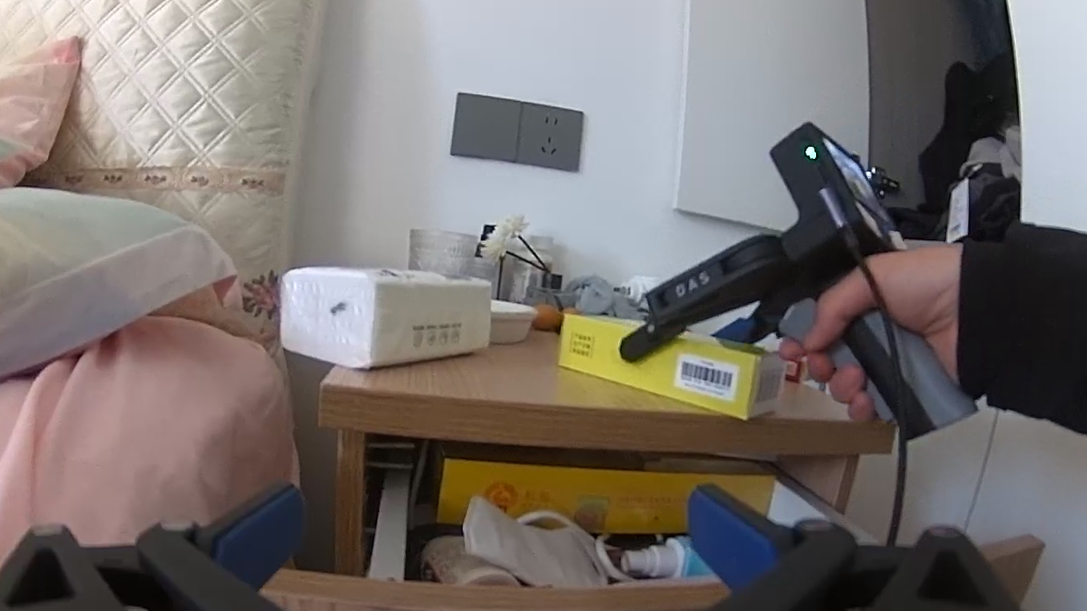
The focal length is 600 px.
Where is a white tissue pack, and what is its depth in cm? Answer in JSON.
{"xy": [348, 317], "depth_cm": 35.4}
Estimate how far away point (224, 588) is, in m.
0.072
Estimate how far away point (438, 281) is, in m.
0.396
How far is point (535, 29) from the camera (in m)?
0.717
